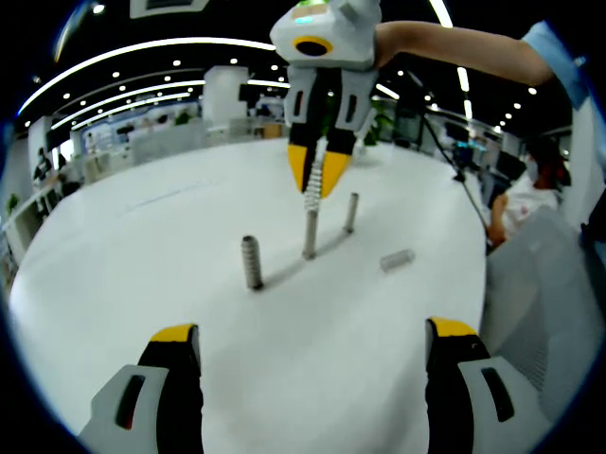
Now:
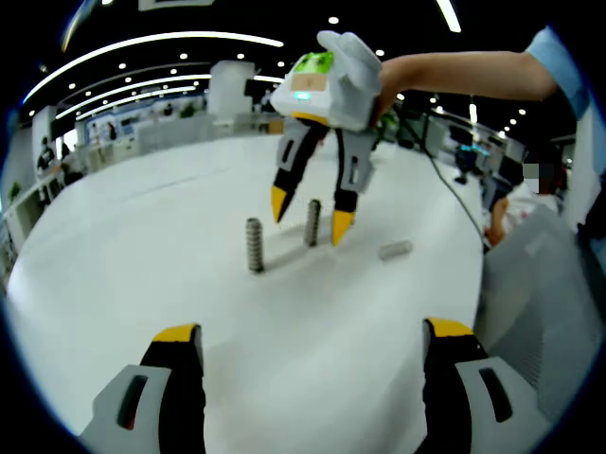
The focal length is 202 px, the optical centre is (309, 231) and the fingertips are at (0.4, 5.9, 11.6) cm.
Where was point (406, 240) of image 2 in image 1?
[408, 249]
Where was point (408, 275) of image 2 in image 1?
[410, 285]
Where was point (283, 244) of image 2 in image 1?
[281, 259]
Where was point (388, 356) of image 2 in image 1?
[390, 364]
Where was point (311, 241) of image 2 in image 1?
[310, 253]
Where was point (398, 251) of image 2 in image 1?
[400, 260]
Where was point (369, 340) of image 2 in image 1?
[371, 352]
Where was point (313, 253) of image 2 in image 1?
[312, 266]
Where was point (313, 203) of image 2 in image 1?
[311, 214]
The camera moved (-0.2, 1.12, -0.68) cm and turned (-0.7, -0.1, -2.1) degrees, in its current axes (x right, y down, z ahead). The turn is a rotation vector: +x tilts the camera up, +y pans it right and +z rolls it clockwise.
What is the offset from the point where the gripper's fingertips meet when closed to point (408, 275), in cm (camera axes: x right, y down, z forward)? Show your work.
In image 1: (410, 285)
Lens distortion: too large to triangulate
Depth by eye: about 21.2 cm
Right of the camera: about 11.7 cm
Down from the camera: about 5.1 cm
Offset = (right, down, depth) - fingertips = (11.7, 5.1, 21.2) - (0.4, 5.9, 11.6) = (11.3, -0.8, 9.6) cm
Between the fingers? no
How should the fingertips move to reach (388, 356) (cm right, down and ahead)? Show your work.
In image 1: (390, 364)
Lens distortion: too large to triangulate
Depth by eye: about 13.0 cm
Right of the camera: about 6.4 cm
Down from the camera: about 10.0 cm
Offset = (right, down, depth) - fingertips = (6.4, 10.0, 13.0) - (0.4, 5.9, 11.6) = (6.0, 4.1, 1.4) cm
Between the fingers? no
